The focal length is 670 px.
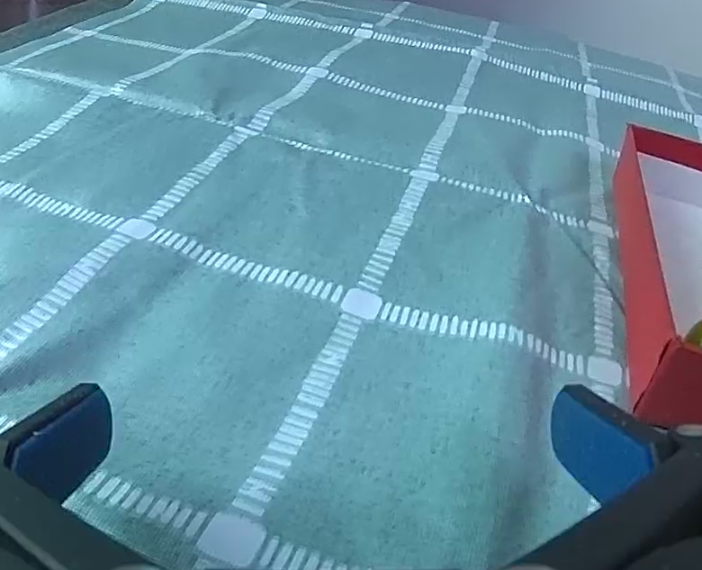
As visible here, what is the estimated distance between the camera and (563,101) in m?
0.434

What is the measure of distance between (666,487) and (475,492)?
9.6 centimetres

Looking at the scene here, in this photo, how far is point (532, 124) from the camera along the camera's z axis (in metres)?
0.390

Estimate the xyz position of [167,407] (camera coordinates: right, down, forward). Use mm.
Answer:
(-50, 34, 179)

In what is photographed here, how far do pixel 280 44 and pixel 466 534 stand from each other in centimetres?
37.7

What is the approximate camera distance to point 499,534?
16.0 cm

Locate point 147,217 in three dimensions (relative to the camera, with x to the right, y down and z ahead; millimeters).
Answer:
(-79, -26, 253)

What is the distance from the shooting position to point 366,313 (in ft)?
0.739

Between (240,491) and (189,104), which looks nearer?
(240,491)

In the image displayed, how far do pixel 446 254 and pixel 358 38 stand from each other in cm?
28.0

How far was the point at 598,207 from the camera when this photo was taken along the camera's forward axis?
1.027 ft

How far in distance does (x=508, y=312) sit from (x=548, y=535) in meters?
0.093

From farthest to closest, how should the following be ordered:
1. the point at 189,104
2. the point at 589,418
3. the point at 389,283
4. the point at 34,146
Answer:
the point at 189,104 > the point at 34,146 > the point at 389,283 > the point at 589,418

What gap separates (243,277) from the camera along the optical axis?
232mm

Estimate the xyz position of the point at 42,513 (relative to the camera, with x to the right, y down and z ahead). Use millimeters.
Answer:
(-37, 28, 72)

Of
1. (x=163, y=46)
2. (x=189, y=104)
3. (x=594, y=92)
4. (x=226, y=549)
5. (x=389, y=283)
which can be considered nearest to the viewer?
(x=226, y=549)

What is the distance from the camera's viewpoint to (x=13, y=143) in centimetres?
28.5

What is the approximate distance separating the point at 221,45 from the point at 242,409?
323 millimetres

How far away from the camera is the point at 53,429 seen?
104mm

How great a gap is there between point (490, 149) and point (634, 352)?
167 mm

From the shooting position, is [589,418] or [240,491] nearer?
[589,418]

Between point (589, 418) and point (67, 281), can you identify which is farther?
point (67, 281)

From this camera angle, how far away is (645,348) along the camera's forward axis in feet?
0.654
